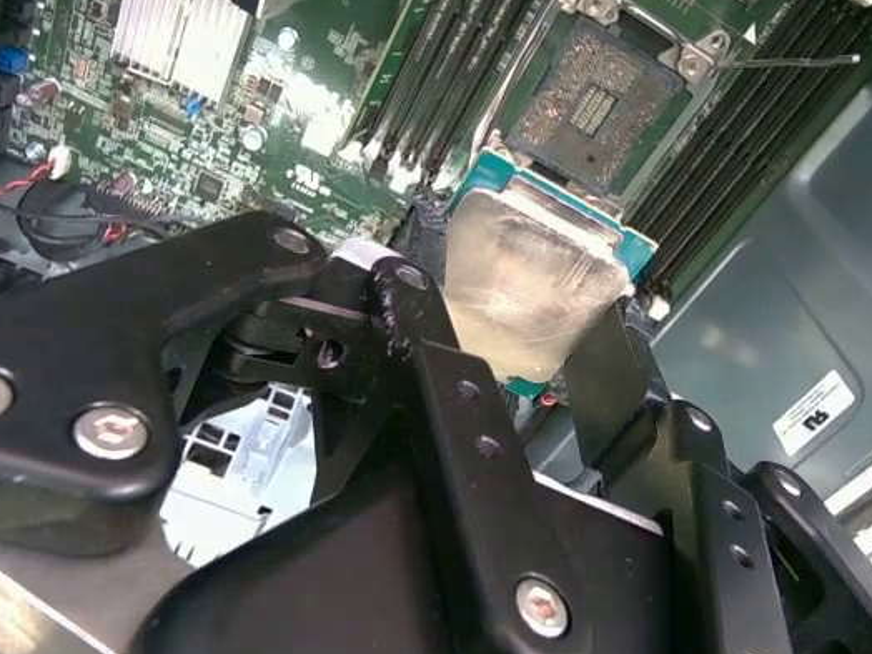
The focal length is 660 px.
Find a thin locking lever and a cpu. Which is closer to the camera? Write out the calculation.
Thin locking lever: at (827, 60), depth ≈ 25.9 cm
Cpu: at (530, 278), depth ≈ 14.4 cm
Compare the depths: 14.4 < 25.9
Closer: cpu
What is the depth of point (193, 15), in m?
0.25
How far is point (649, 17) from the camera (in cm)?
24.7
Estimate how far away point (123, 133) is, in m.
0.28
